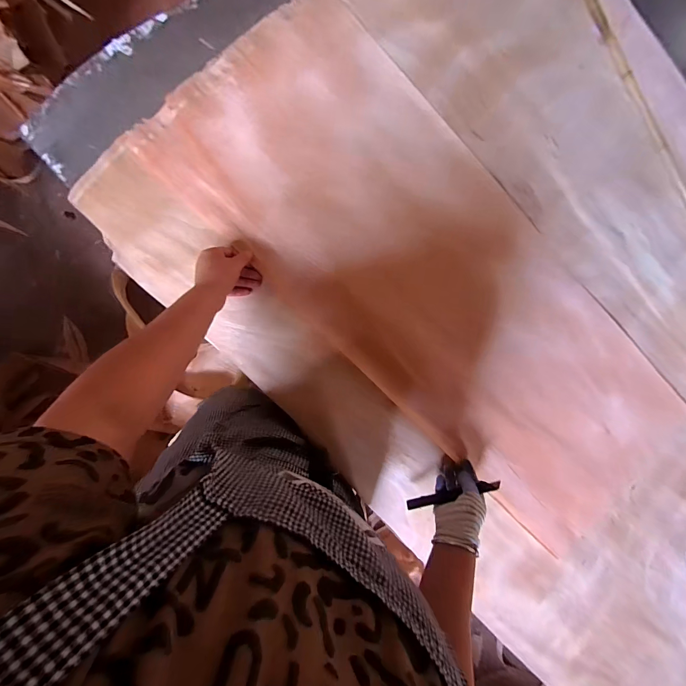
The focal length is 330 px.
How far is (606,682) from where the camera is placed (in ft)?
2.279

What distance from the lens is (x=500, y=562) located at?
0.653 meters

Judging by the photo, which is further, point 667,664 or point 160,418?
point 160,418

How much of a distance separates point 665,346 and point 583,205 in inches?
13.63

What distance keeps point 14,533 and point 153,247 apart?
47.5 centimetres

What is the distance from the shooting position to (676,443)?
0.703 m

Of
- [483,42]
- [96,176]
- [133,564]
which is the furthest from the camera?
[483,42]

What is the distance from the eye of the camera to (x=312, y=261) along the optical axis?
21.89 inches

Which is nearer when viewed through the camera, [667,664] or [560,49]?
[560,49]

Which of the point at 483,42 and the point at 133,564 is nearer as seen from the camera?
the point at 133,564

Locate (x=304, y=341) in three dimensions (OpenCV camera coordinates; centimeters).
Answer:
(-6.7, -0.3, 57.5)

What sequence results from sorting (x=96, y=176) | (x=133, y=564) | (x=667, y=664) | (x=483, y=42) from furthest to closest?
(x=667, y=664) → (x=483, y=42) → (x=96, y=176) → (x=133, y=564)

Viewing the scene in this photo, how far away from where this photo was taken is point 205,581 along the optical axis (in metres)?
0.174

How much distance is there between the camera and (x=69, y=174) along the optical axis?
1.741 ft

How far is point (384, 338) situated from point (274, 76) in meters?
0.463

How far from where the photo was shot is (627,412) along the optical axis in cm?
67.2

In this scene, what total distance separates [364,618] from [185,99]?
689 millimetres

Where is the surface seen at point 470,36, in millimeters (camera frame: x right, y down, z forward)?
(231, -555, 603)

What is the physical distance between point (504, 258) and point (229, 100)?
539 millimetres

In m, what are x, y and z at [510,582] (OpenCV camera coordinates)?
(0.331, 0.473, 0.657)

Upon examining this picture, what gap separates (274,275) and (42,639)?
19.17 inches

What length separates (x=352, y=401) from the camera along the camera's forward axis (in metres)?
0.593

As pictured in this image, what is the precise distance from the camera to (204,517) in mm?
208
